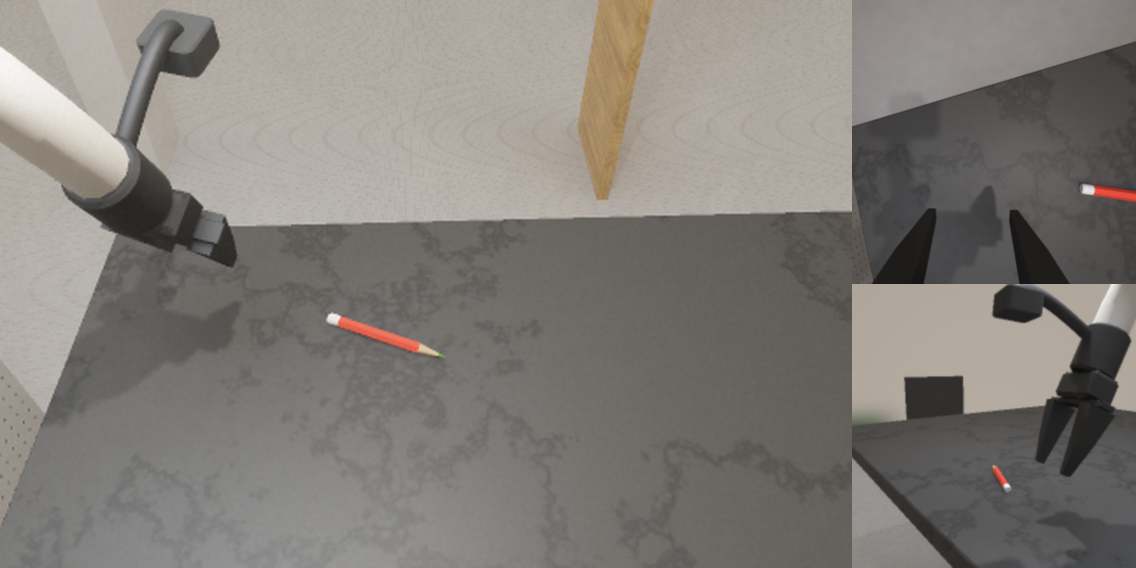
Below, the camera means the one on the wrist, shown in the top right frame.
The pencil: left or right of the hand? right
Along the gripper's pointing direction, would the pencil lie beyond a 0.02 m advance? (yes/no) yes
